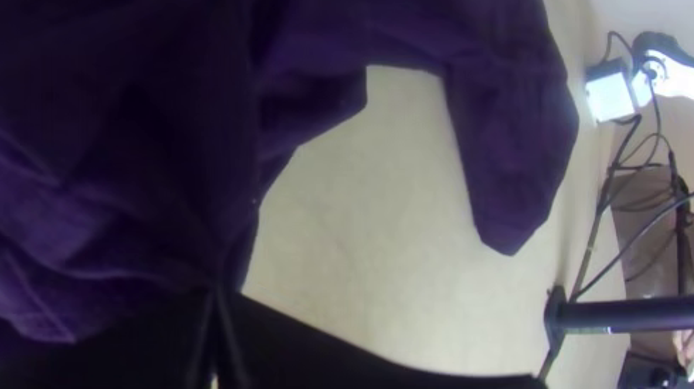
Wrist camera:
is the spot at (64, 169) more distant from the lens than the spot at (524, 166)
no
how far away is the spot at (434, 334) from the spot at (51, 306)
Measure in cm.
21.8 cm
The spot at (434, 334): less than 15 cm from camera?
no
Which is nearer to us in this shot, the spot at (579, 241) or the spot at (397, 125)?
the spot at (397, 125)
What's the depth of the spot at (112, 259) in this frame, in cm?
11.7 cm
